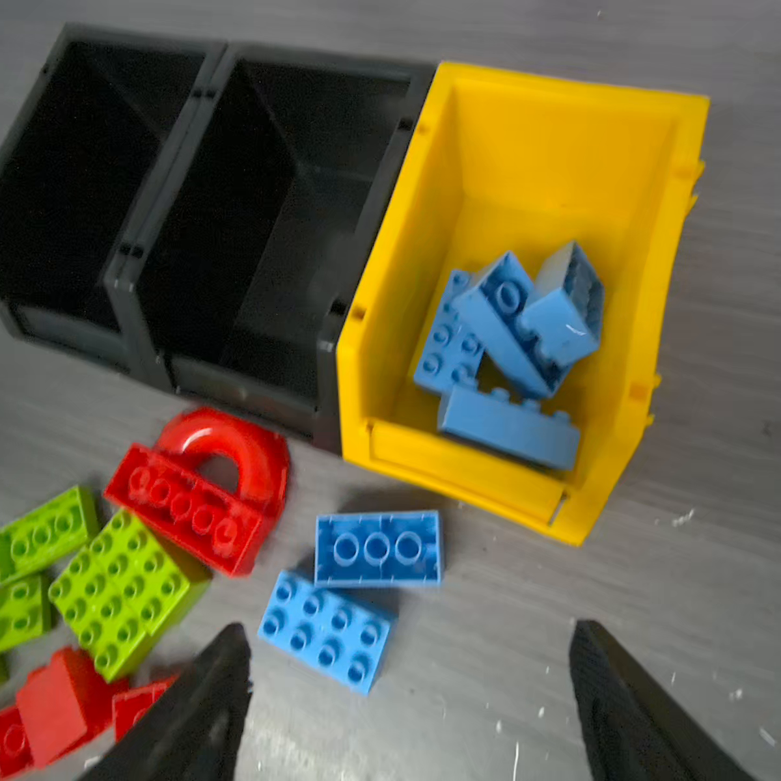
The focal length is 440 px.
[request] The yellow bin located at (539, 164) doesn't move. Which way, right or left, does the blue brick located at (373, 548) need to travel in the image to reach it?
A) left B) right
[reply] B
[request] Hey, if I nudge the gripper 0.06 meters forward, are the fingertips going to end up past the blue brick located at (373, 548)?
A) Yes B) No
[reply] B
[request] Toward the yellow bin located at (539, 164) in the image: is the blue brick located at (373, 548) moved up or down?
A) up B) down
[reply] A
